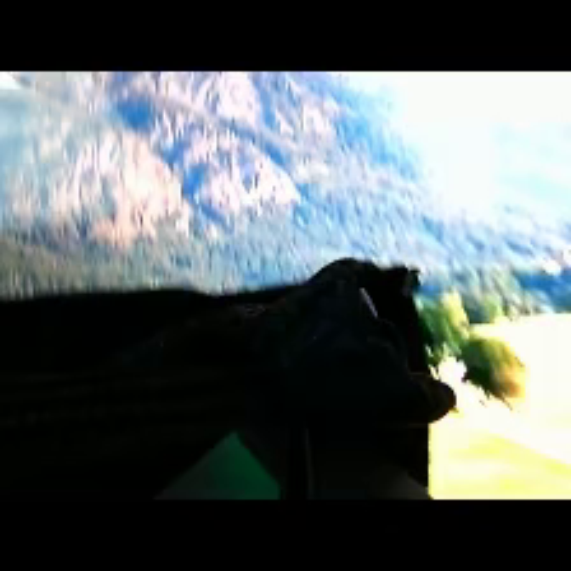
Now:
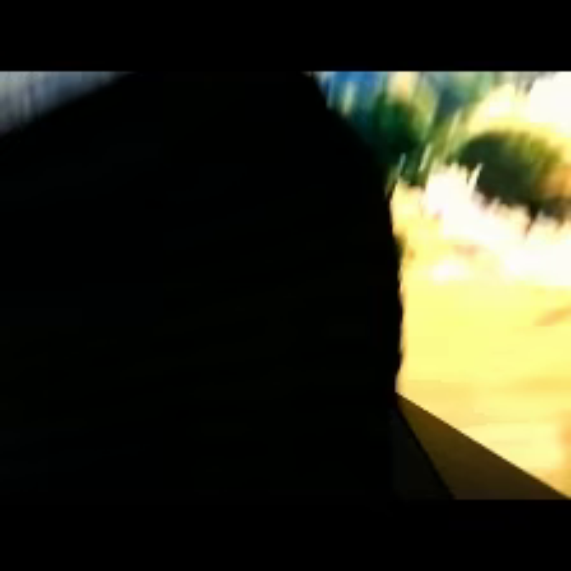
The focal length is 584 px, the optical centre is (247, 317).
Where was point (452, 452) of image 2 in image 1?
on the gripper
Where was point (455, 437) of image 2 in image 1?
on the gripper
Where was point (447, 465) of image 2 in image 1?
on the gripper
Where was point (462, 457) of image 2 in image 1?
on the gripper
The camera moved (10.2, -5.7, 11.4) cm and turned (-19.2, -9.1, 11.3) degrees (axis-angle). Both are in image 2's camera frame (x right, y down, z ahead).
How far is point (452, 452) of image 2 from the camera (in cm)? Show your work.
Match in image 1: it moves with the camera, so can't triangulate
Depth ~ 12.5 cm
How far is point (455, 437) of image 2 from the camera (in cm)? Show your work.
Match in image 1: it moves with the camera, so can't triangulate
Depth ~ 13.0 cm
